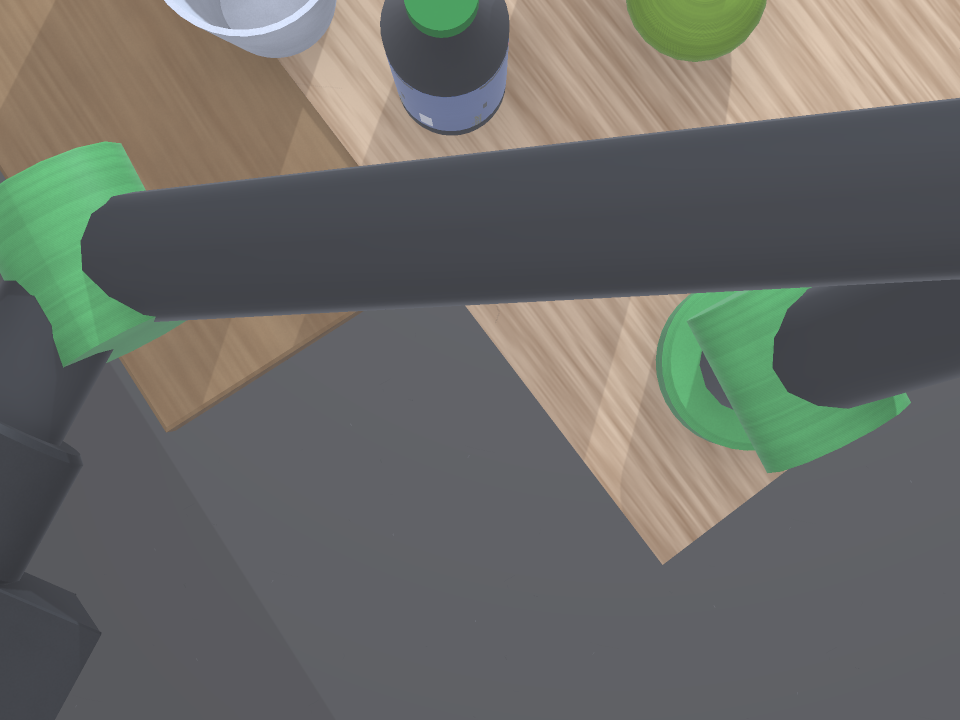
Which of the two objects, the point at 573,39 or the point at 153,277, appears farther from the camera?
the point at 573,39

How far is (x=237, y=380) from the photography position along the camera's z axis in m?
0.774

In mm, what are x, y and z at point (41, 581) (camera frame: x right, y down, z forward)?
(-185, 93, 632)

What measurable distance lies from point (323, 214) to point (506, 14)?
0.179 meters

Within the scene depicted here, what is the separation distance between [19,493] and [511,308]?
289 millimetres

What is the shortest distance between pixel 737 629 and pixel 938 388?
0.344 metres

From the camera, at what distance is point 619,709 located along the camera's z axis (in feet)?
5.386

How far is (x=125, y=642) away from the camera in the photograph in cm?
164.5

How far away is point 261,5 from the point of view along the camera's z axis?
0.770 m

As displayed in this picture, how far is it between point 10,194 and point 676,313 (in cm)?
32.6

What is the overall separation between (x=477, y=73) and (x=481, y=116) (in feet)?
0.324

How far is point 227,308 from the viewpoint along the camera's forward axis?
1.803 feet

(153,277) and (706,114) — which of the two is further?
(706,114)

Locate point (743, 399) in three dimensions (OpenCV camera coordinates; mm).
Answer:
(108, 16, 613)

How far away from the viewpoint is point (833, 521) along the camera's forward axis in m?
1.643

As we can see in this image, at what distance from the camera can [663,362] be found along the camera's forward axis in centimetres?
73.9

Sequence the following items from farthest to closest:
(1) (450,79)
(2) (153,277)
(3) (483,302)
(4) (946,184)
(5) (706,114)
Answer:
(5) (706,114), (1) (450,79), (2) (153,277), (3) (483,302), (4) (946,184)

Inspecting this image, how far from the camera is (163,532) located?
1646mm

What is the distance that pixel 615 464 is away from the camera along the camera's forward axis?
770 mm

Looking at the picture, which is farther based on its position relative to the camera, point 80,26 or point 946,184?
point 80,26

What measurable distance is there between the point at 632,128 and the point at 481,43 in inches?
6.44

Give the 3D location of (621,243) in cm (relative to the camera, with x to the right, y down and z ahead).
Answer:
(4.3, -3.5, 45.5)

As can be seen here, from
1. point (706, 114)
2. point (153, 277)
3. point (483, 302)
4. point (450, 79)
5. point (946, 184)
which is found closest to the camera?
point (946, 184)
